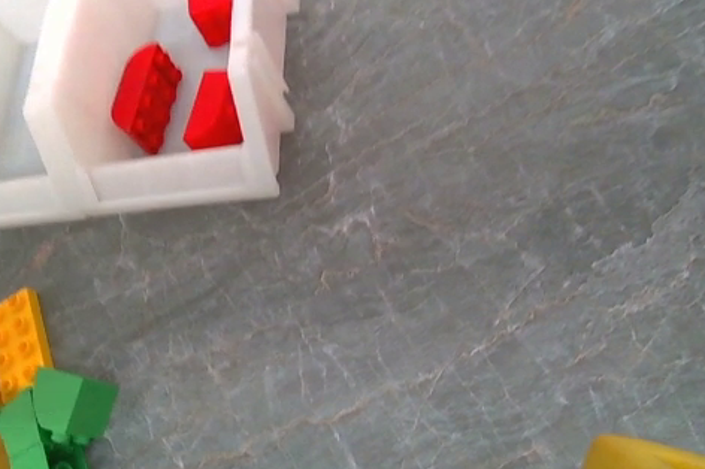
Q1. Tell me the width of the square green brick at (70, 404) in the real world.
A1. 3.9 centimeters

Q2. What would you say the width of the red studded plastic brick at (144, 99) is?
A2. 3.6 centimeters

Q3. Need depth of the red studded plastic brick at (144, 99) from the camera.
A3. 35.2 centimeters

